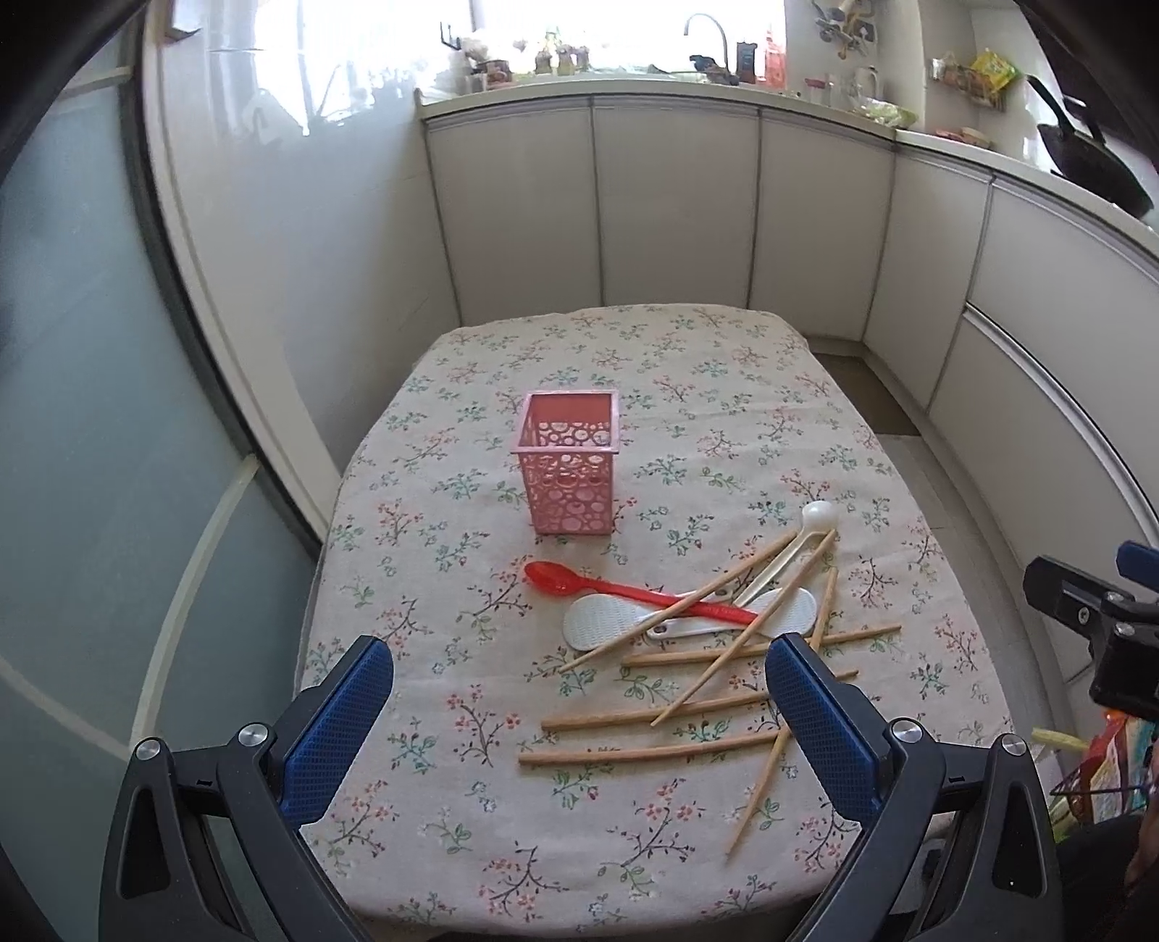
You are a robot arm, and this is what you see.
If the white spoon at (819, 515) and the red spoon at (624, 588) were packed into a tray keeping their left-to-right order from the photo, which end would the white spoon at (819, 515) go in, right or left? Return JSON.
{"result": "right"}

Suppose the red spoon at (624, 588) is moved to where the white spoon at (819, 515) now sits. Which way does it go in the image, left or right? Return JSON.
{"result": "right"}

